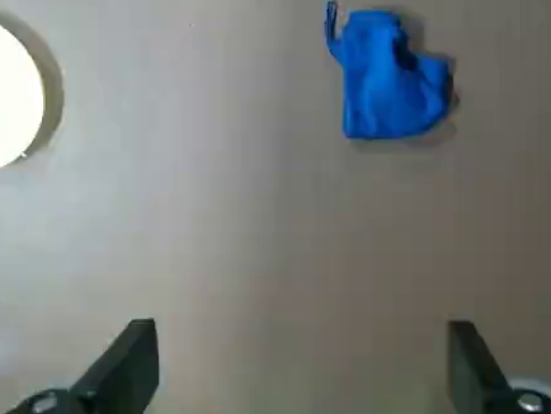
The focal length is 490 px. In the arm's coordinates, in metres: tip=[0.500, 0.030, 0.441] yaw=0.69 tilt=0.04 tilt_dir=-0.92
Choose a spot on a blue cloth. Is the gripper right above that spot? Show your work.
Blue cloth: at (395, 88)
Spot straight below the gripper: (327, 142)
Offset right in the image ≈ 0.075 m
Offset up in the image ≈ 0.065 m
Image right, in the arm's axes = (cos(yaw), sin(yaw)) = (cos(0.69), sin(0.69)) = (0.771, 0.637)
Image up, in the arm's axes = (-sin(yaw), cos(yaw)) = (-0.637, 0.771)
Move = offset right · image right + offset up · image up = 0.075 · (0.771, 0.637) + 0.065 · (-0.637, 0.771) = (0.016, 0.098) m
Goal = tip + move = (0.500, 0.030) + (0.016, 0.098) = (0.516, 0.128) m
Distance to move = √(0.016² + 0.098²) = 0.099 m
Lined up (within 0.02 m)? 0.099 ≥ 0.02, so no
